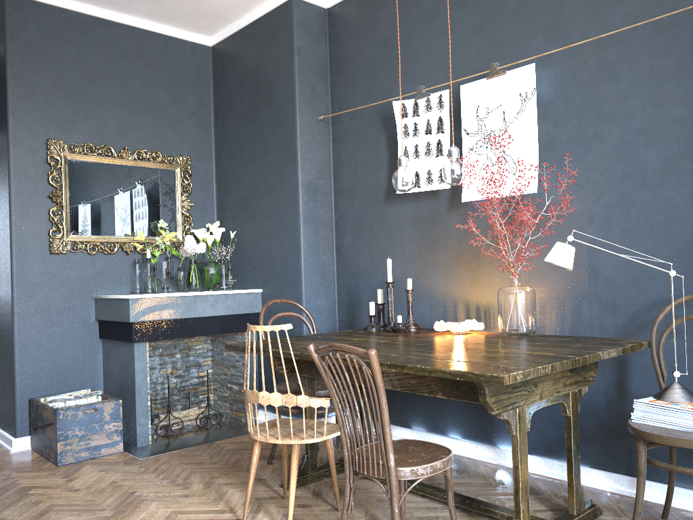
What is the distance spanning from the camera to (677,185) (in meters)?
2.58

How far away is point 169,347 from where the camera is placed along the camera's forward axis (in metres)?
4.51

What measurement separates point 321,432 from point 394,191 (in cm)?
177

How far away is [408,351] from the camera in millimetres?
2426

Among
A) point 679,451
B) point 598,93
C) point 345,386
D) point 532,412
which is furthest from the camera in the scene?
point 598,93

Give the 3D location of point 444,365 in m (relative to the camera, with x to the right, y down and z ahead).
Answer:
(0.33, 0.32, 2.02)

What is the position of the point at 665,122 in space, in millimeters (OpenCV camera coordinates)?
(1390, -639, 2614)

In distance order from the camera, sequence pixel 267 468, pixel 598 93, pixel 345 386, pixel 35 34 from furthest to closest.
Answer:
pixel 35 34 → pixel 267 468 → pixel 598 93 → pixel 345 386

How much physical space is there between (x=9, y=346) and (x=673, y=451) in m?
3.82

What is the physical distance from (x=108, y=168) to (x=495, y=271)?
2.79 metres

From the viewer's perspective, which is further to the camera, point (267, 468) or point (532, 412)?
point (267, 468)

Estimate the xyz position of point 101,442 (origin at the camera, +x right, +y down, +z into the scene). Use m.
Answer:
(-1.48, 1.04, 3.62)

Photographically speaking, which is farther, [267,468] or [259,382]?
[259,382]

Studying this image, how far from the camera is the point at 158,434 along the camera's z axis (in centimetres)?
404

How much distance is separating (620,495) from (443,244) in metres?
1.57

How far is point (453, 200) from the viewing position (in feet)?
11.4

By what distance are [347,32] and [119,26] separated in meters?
1.69

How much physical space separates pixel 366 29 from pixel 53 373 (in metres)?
3.09

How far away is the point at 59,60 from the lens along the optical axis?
4088mm

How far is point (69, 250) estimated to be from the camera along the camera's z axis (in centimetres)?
409

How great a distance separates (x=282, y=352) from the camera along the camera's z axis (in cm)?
261

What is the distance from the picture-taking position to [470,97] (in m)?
3.26

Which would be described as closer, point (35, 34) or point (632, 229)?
point (632, 229)
